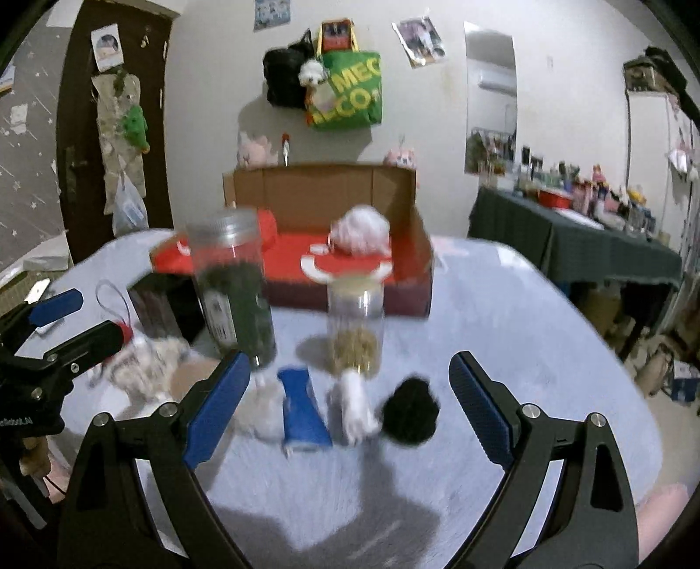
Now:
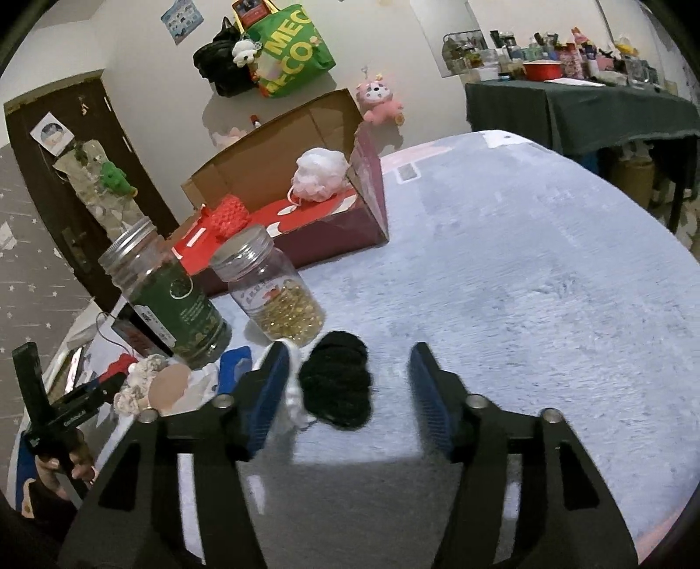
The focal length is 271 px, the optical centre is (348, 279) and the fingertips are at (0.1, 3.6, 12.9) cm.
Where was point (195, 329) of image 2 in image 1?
[259, 336]
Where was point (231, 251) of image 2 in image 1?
[348, 288]
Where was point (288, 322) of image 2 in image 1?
[360, 360]
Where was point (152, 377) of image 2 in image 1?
[176, 364]
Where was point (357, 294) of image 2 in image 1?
[407, 352]
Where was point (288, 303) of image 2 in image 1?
[362, 344]
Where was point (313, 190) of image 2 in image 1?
[356, 244]
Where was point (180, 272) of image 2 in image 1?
[260, 276]
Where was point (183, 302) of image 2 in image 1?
[261, 307]
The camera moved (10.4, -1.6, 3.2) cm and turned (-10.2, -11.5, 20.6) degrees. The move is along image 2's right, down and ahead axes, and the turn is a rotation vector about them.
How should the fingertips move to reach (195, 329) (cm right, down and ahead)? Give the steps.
In image 1: (259, 336)
Lens distortion: too large to triangulate
Estimated depth ≈ 18.3 cm
Right of the camera ≈ -11.8 cm
Down from the camera ≈ 3.9 cm
Offset = (right, down, depth) - fingertips = (-11.8, 3.9, 18.3) - (0.1, 3.6, 12.9) = (-11.9, 0.3, 5.4) cm
Between the fingers? no
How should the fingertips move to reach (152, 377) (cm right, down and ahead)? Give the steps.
In image 1: (176, 364)
Lens distortion: too large to triangulate
Estimated depth ≈ 19.4 cm
Right of the camera ≈ -18.4 cm
Down from the camera ≈ 9.2 cm
Offset = (right, down, depth) - fingertips = (-18.4, 9.2, 19.4) - (0.1, 3.6, 12.9) = (-18.5, 5.6, 6.5) cm
Between the fingers? no
